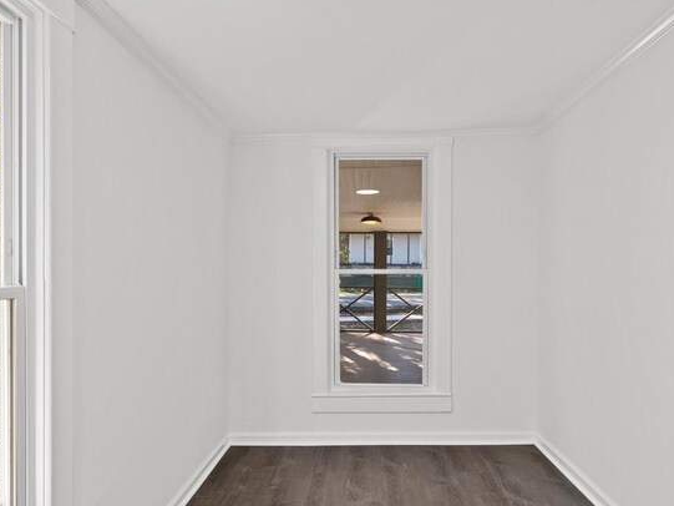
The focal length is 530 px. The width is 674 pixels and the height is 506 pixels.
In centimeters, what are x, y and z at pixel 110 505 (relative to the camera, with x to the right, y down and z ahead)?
(-94, 105, 223)

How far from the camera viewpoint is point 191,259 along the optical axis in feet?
10.5

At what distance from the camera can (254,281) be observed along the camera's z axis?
13.5ft

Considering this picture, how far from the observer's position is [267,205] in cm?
410

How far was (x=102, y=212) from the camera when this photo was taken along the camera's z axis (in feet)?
7.06

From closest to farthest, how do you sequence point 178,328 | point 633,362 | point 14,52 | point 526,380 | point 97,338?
point 14,52 → point 97,338 → point 633,362 → point 178,328 → point 526,380

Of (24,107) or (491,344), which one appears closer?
(24,107)

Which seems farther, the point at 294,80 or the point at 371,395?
the point at 371,395

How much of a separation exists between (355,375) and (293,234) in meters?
1.22

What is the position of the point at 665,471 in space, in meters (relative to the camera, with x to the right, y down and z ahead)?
(1.42, 0.95, 2.25)

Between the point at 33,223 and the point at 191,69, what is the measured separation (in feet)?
4.39

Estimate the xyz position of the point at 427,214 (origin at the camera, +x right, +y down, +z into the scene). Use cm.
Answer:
(71, -30, 410)

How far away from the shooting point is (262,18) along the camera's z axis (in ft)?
7.10

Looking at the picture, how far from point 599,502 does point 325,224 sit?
2523 mm

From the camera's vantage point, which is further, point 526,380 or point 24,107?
point 526,380

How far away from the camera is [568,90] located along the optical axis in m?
3.06

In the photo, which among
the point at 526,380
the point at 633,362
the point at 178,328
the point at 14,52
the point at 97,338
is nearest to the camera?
the point at 14,52

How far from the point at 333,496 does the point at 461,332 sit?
5.05 feet

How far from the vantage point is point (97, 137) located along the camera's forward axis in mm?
2119

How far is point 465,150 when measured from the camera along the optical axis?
13.1 feet

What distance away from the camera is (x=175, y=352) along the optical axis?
2955mm

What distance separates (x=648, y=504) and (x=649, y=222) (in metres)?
1.29

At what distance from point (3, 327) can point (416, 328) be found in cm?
302
